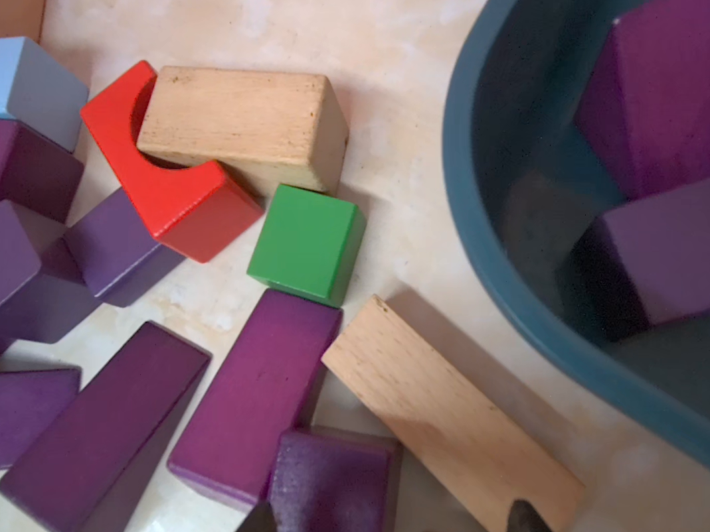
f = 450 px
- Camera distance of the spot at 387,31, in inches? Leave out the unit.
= 7.0
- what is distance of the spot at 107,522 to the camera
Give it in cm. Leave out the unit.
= 13.7
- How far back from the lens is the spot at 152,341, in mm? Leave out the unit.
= 158
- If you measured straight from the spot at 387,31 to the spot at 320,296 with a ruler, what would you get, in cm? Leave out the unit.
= 10.5
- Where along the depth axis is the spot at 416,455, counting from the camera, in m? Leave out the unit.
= 0.120
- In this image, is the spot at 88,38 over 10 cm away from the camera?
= yes
